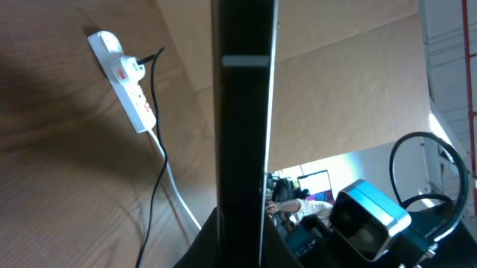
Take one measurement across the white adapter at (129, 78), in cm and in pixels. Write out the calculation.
True size ≈ 20.8 cm
Endpoints: (104, 31), (154, 125)
Apparent size = √((154 - 104)² + (125 - 31)²) = 106 px
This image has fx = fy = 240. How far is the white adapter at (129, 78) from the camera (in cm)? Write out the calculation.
Depth = focal length × true size / apparent size = 240 × 20.8 / 106 = 47.1 cm
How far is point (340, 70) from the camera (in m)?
0.834
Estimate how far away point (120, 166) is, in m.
0.437
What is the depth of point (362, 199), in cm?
17.3
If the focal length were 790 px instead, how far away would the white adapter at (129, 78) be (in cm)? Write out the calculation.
Depth = focal length × true size / apparent size = 790 × 20.8 / 106 = 155.0 cm
